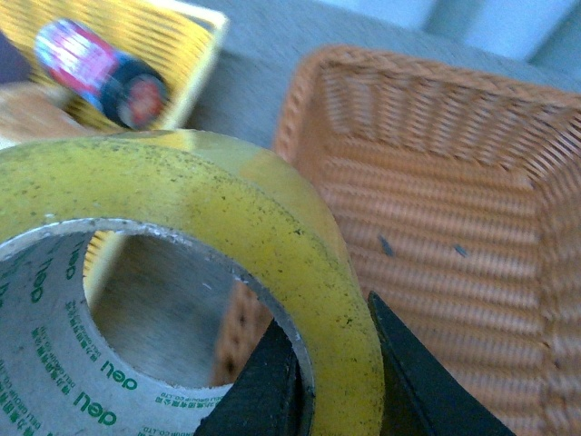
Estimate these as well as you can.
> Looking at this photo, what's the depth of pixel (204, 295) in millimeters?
Its depth is about 246 millimeters.
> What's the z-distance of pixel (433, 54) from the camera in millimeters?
About 332 millimeters from the camera.
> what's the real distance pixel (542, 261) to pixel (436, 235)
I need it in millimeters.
Roughly 79 millimeters in a straight line.
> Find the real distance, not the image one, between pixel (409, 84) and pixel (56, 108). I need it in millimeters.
Approximately 240 millimeters.
